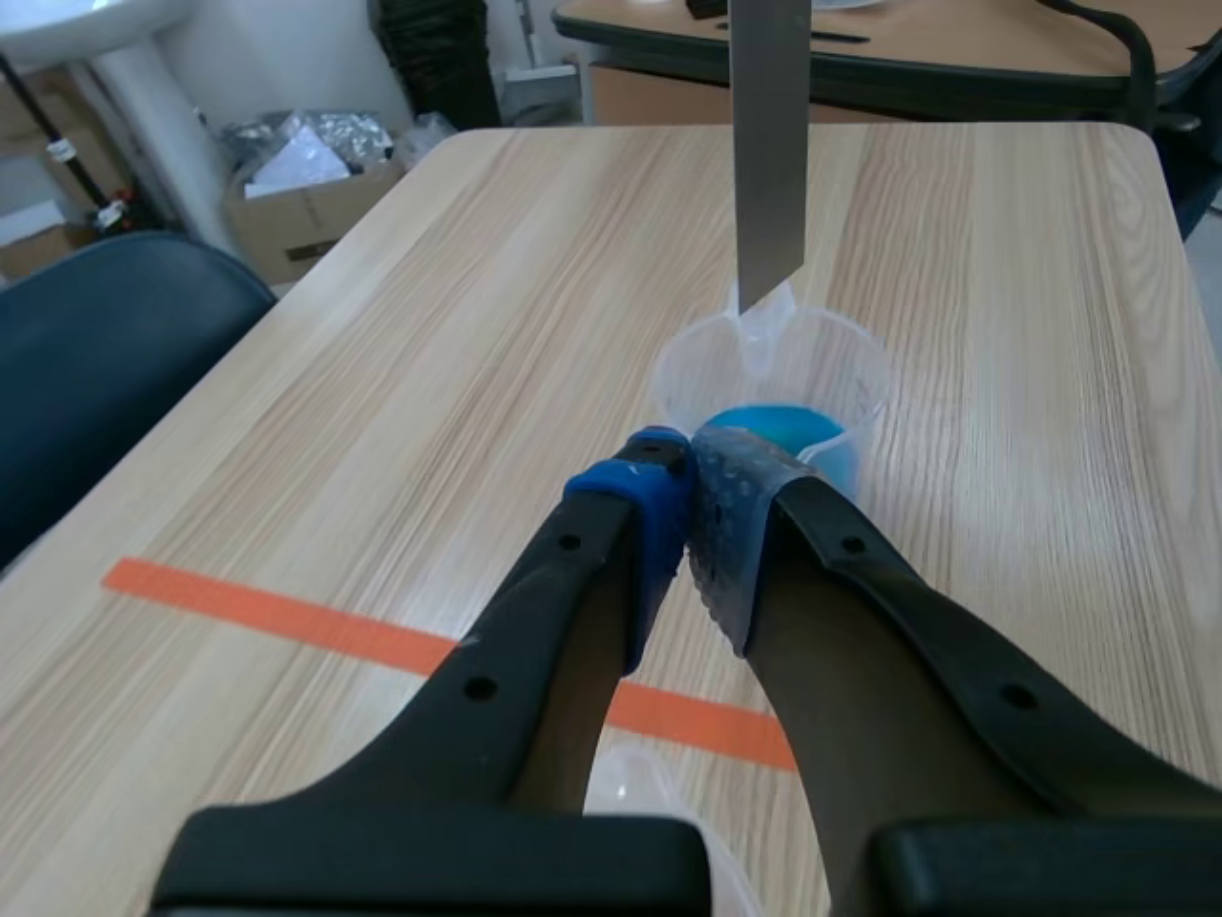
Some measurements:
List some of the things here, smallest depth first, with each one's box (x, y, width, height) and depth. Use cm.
- clear plastic cup: [584, 743, 180, 174]; 28.0 cm
- orange tape strip: [103, 558, 693, 212]; 28.5 cm
- clear plastic cup: [653, 287, 237, 212]; 34.2 cm
- brown desk: [0, 124, 1222, 793]; 37.2 cm
- dark blue chair: [0, 233, 277, 336]; 49.6 cm
- brown desk: [554, 0, 668, 120]; 65.9 cm
- cardboard box: [0, 201, 94, 80]; 181.6 cm
- cardboard box: [225, 162, 178, 123]; 214.8 cm
- black trash bag: [369, 0, 133, 130]; 220.8 cm

